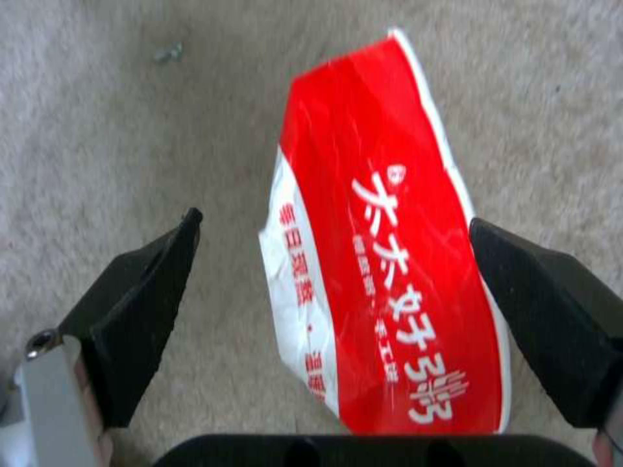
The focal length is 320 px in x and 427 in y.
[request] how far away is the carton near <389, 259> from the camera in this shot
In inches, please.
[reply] 5.5 in
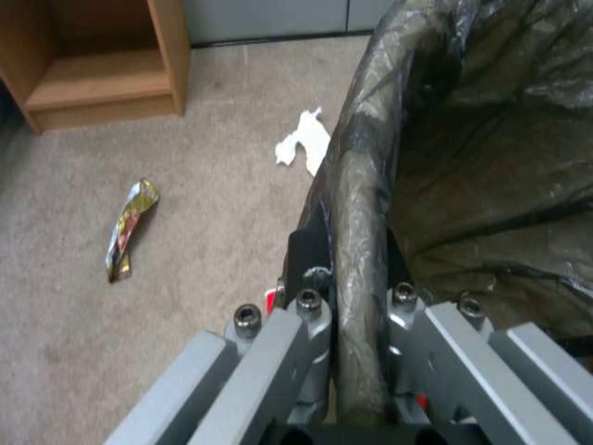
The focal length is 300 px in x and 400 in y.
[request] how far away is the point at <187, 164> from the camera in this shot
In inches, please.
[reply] 29.3 in
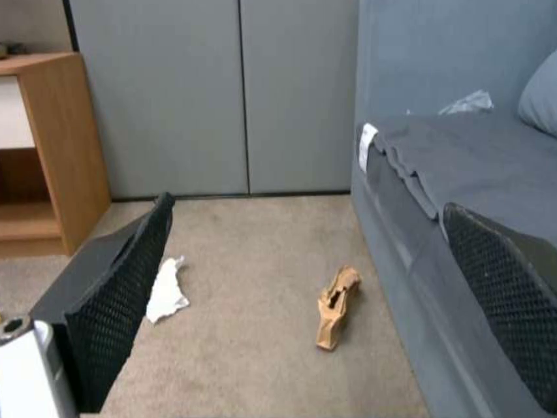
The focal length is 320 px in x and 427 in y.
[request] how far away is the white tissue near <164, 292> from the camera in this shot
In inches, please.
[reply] 31.7 in
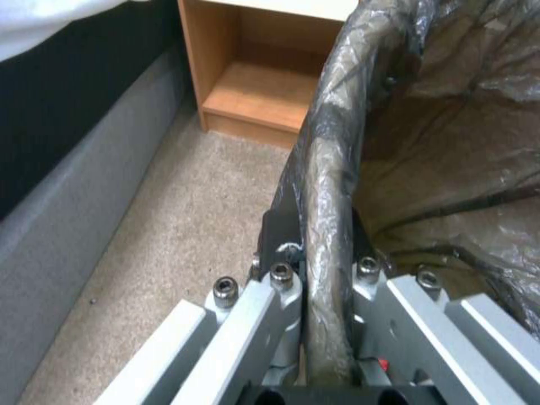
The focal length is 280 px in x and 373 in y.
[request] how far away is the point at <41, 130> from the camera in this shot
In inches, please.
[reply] 16.1 in
